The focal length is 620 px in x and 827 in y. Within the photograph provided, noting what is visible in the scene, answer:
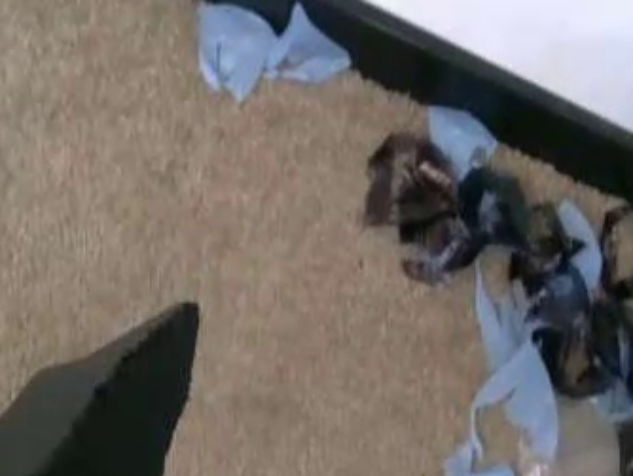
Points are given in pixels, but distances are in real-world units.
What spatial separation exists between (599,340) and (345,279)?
181 mm

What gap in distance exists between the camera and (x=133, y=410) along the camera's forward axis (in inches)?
3.97

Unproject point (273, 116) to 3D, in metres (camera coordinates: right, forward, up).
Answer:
(-0.027, 0.443, 0.062)

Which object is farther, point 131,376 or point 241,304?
point 241,304

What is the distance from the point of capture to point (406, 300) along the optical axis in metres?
0.41

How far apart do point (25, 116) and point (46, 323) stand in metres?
0.11

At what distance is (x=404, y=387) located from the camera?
0.39 m

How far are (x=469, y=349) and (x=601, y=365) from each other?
0.312 ft

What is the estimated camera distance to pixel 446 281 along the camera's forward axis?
0.42 metres

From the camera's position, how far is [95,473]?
90mm

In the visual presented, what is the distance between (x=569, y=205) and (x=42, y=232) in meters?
0.35

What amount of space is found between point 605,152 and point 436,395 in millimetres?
185

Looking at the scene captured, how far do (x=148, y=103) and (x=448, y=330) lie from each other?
0.23 metres

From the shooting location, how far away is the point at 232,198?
42.0 centimetres

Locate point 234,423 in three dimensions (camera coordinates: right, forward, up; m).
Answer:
(-0.049, 0.373, -0.085)

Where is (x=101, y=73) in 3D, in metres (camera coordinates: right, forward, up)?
(-0.141, 0.438, 0.081)

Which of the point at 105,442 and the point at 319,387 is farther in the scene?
the point at 319,387

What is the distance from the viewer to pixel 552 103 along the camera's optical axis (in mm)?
418

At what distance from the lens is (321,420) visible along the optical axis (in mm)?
380

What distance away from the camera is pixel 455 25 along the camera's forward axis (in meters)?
0.41

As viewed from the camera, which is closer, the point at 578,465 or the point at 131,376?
the point at 131,376
